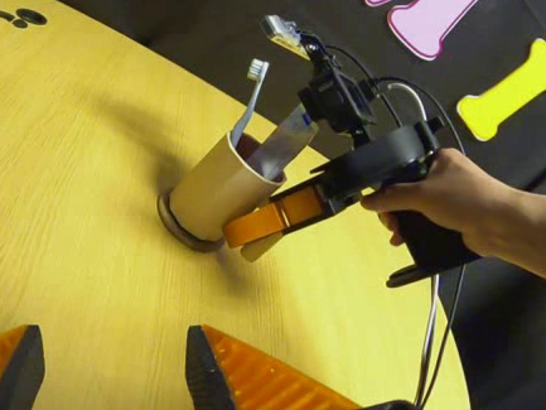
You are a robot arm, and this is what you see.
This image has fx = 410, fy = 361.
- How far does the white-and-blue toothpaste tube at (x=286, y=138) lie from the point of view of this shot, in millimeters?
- Close to 389 millimeters.
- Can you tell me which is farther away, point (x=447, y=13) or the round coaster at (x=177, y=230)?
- Point (x=447, y=13) is the more distant one.
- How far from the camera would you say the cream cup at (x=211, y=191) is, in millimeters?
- It's about 381 millimeters away.
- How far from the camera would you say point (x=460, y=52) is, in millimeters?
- 722 millimeters or so.
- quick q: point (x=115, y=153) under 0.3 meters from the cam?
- No
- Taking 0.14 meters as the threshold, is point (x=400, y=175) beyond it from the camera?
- Yes
